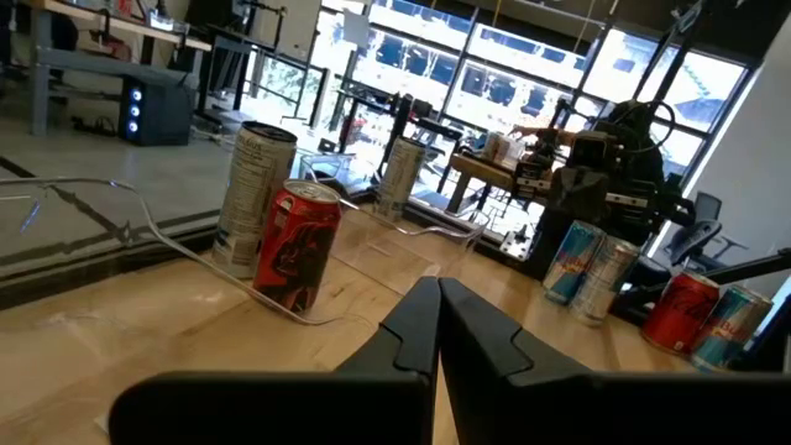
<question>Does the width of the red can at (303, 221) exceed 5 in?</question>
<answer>nope</answer>
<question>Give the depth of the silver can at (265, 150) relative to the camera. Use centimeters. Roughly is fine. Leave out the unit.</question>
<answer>37</answer>
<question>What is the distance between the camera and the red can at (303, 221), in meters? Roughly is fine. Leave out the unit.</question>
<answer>0.36</answer>
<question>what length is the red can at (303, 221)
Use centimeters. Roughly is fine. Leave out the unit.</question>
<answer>12</answer>
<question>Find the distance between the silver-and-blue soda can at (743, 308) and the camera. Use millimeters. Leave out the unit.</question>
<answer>597</answer>
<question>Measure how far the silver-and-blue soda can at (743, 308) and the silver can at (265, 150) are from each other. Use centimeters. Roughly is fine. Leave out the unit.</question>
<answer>71</answer>
